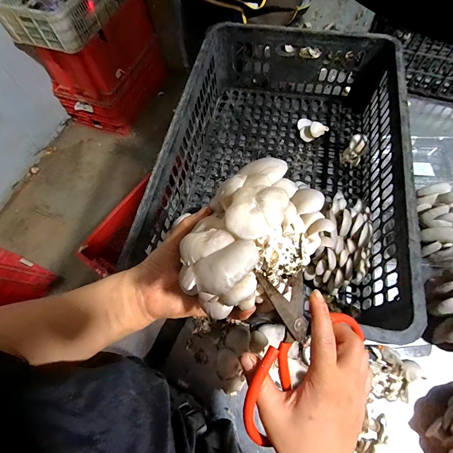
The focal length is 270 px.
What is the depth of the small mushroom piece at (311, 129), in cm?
65.4
